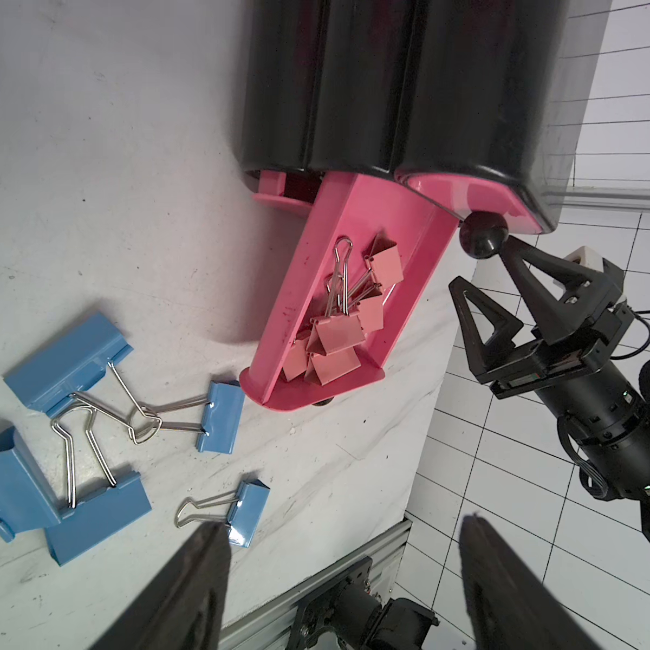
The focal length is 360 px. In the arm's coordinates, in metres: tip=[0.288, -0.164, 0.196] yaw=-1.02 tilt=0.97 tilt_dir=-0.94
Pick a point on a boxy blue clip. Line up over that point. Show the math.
Boxy blue clip: at (64, 369)
Spot straight below the gripper: (51, 353)
Error right in the picture ≈ 0.001 m
Error up in the picture ≈ -0.008 m
Picture right, in the arm's axes = (cos(yaw), sin(yaw)) = (cos(-1.02), sin(-1.02)) = (0.523, -0.852)
Picture up, in the arm's axes = (-sin(yaw), cos(yaw)) = (0.852, 0.523)
Move = error right × picture right + error up × picture up = 0.001 × (0.523, -0.852) + (-0.008) × (0.852, 0.523) = (-0.006, -0.005) m
Target = tip + move = (0.288, -0.164) + (-0.006, -0.005) = (0.282, -0.169) m
Distance to move = √((-0.006)² + (-0.005)²) = 0.008 m
Lined up before moving (within 0.02 m)? 0.008 < 0.02, so yes
